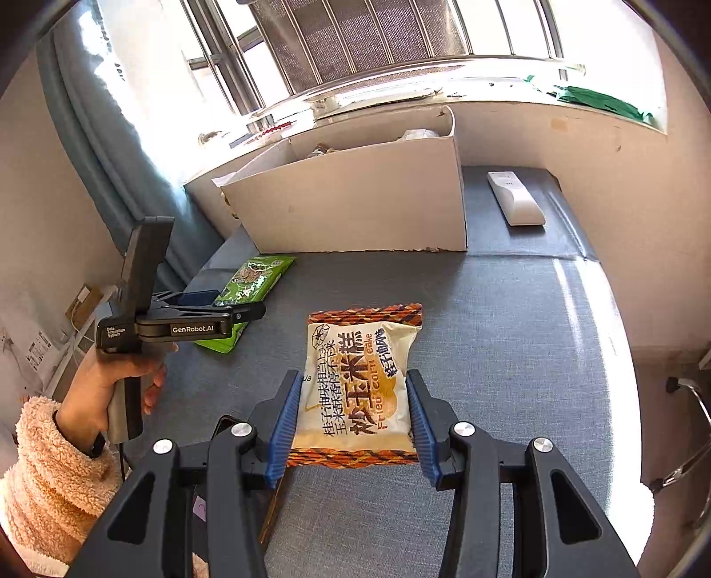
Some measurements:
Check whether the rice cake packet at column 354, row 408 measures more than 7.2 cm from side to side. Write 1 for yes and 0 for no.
0
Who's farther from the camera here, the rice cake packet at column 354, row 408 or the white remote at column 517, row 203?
the white remote
